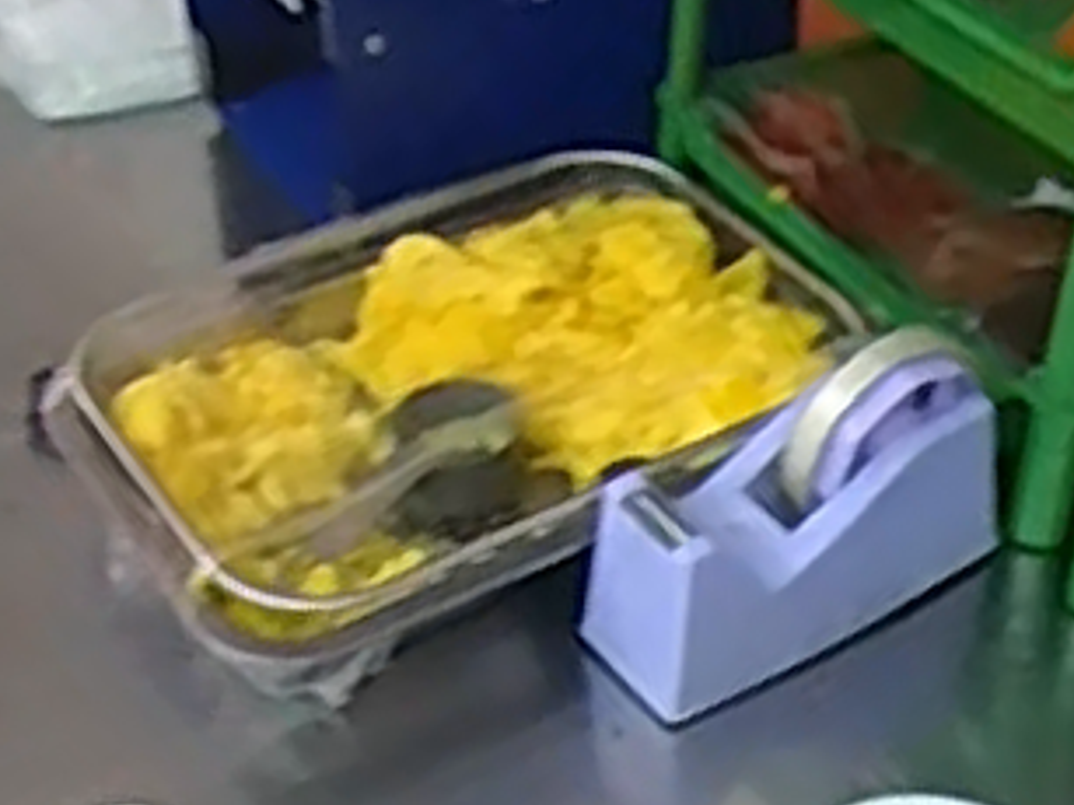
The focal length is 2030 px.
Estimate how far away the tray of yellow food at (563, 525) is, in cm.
83.5
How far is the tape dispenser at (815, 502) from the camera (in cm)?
75.2
